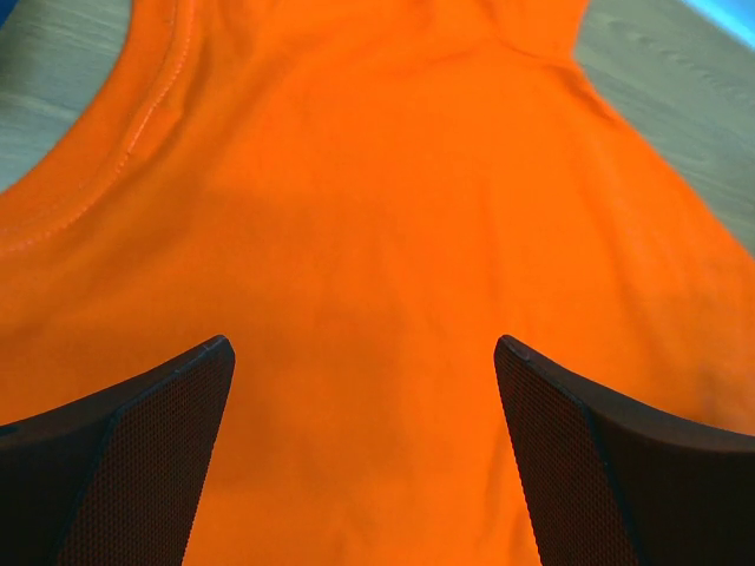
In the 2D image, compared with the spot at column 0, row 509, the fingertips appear higher.
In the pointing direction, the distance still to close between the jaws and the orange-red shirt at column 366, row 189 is 13.5 cm.
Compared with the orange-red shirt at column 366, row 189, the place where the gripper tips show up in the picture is lower.
